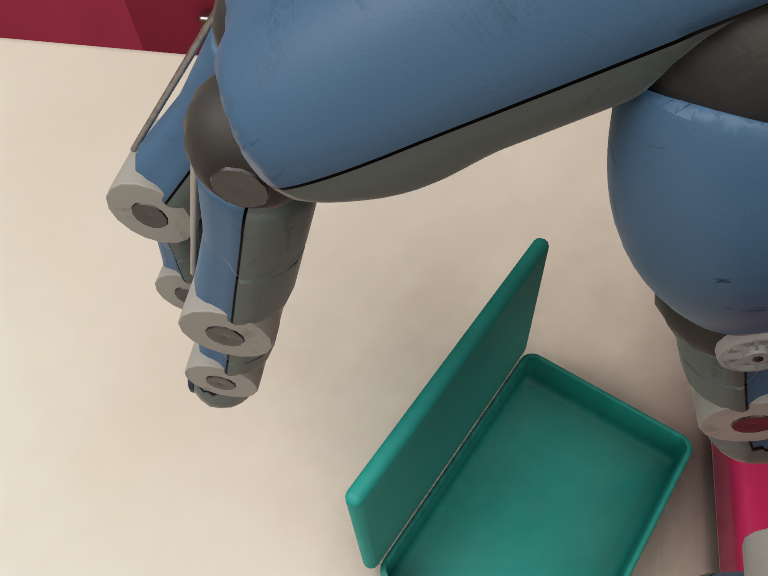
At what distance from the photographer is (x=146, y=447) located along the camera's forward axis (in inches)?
16.45

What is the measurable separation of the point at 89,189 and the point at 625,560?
434 millimetres

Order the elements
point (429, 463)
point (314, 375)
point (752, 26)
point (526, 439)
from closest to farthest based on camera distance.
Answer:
1. point (752, 26)
2. point (429, 463)
3. point (526, 439)
4. point (314, 375)

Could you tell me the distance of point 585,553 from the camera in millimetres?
371

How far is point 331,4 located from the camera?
11.7 cm

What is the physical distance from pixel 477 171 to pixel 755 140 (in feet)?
1.400

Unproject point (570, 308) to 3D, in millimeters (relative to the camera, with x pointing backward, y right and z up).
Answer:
(-459, 118, -13)

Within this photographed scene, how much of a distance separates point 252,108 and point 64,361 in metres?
0.378

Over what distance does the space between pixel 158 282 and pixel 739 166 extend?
20.0 cm

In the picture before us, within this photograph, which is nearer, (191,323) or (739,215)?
(739,215)

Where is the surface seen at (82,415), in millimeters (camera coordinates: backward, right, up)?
(-431, -180, -76)

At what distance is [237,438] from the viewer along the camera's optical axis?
41.9 cm

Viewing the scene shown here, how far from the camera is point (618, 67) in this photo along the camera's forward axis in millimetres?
107

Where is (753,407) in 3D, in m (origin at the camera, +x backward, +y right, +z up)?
(-0.199, 0.102, -0.033)

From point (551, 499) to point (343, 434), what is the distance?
0.395ft

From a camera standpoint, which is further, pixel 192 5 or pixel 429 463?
pixel 192 5

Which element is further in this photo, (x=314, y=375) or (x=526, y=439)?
(x=314, y=375)

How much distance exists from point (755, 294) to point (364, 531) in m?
0.205

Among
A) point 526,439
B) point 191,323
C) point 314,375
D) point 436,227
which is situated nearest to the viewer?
point 191,323

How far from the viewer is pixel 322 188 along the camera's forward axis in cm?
13.4

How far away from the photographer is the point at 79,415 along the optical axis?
431 millimetres

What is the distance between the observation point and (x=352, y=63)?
11.6 cm

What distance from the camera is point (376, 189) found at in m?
0.134
